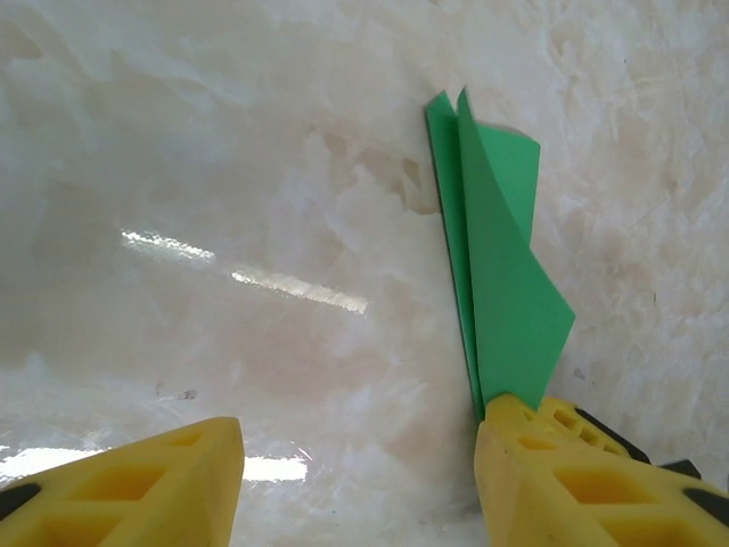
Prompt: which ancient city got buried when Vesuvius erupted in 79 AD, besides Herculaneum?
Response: Pompeii was buried in that eruption.

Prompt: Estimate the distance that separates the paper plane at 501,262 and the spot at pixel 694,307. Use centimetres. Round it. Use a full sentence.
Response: The segment joining the paper plane at 501,262 and the spot at pixel 694,307 has a length of 26 centimeters.

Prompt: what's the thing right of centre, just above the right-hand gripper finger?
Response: It's a folded piece of green paper.

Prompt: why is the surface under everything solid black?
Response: It isn't black, it's a pale beige marbled surface.

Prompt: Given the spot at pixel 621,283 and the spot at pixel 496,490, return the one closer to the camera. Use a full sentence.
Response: Of the two, the spot at pixel 621,283 and the spot at pixel 496,490, the one nearest the camera is the spot at pixel 496,490.

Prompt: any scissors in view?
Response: No, no scissors visible.

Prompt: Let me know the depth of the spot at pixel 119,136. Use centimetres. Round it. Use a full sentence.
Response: The camera depth at the spot at pixel 119,136 is 13 centimeters.

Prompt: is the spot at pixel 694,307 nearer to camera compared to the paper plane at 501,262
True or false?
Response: False

